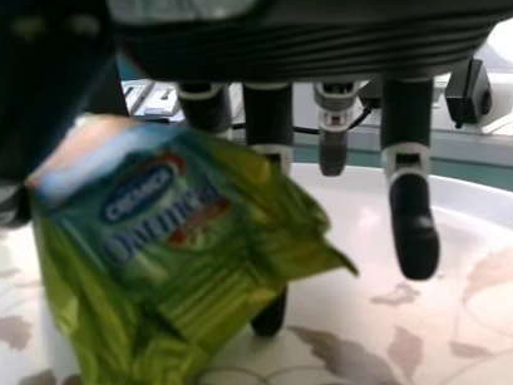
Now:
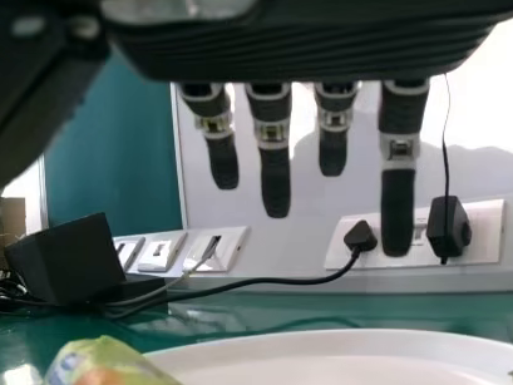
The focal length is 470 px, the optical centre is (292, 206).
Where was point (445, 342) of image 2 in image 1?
[451, 186]
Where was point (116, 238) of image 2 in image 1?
[125, 83]
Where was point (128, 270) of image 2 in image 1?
[135, 112]
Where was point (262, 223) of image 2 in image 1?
hidden
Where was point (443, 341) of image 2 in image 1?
[448, 185]
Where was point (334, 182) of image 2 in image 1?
hidden
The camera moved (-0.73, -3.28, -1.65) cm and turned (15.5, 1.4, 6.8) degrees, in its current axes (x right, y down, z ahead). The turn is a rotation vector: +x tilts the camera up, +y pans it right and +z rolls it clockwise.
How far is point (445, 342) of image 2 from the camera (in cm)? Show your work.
In image 1: (451, 186)
Lens distortion: too large to triangulate
Estimated depth ≈ 25.3 cm
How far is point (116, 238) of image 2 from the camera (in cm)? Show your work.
In image 1: (125, 83)
Lens distortion: too large to triangulate
Estimated depth ≈ 106.3 cm
